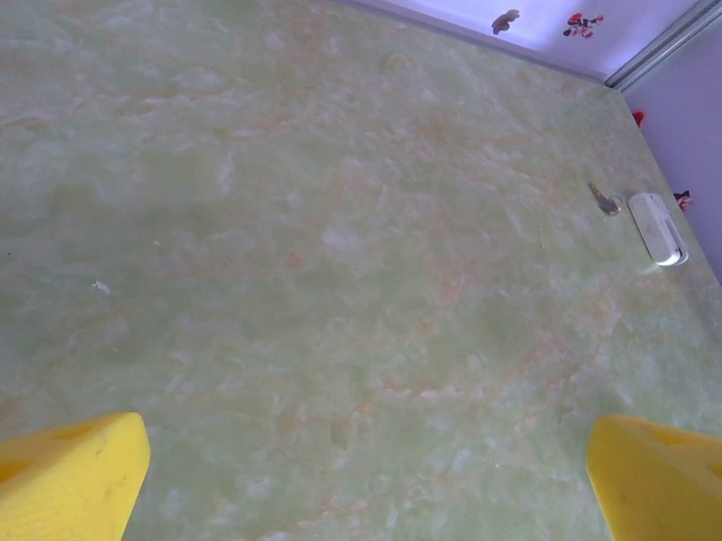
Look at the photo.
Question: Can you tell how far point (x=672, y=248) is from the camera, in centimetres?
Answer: 57.5 cm

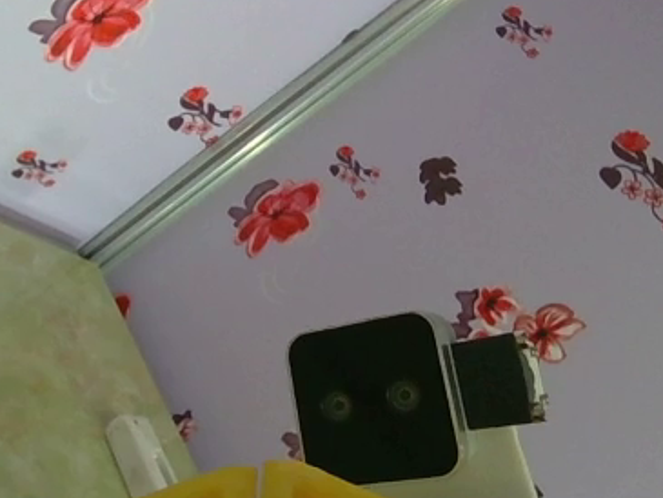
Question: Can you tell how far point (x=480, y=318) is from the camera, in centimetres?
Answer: 76.3 cm

